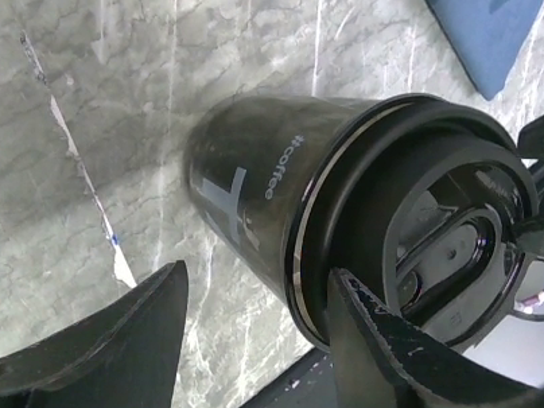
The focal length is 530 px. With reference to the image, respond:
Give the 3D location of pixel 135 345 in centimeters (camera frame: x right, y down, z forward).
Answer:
(-2.6, 2.7, 9.9)

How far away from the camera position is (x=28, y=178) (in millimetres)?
187

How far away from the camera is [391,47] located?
28.9cm

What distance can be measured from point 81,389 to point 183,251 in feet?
0.544

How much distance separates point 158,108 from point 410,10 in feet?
0.526

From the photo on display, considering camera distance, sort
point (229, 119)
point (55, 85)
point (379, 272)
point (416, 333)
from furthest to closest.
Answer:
point (229, 119) → point (55, 85) → point (379, 272) → point (416, 333)

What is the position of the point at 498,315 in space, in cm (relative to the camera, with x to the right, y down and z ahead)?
(7.9, 3.9, 18.0)

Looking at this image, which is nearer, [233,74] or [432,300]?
[432,300]

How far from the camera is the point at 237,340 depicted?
0.274 m

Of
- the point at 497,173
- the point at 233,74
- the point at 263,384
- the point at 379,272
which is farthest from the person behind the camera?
the point at 263,384

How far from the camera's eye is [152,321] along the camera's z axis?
111mm

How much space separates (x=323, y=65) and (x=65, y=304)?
0.529 feet

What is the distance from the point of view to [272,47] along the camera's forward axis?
23.9 centimetres

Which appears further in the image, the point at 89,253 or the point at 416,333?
the point at 89,253

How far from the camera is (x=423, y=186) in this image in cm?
14.2

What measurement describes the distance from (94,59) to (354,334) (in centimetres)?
14.3

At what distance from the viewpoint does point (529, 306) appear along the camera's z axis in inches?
20.02

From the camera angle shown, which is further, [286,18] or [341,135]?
[286,18]

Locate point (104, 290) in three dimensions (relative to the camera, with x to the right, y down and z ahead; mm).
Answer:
(-69, 36, 218)

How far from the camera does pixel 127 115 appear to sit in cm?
20.4

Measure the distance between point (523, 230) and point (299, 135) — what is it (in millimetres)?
74

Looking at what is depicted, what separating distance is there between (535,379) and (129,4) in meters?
0.600

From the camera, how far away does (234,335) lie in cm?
27.3
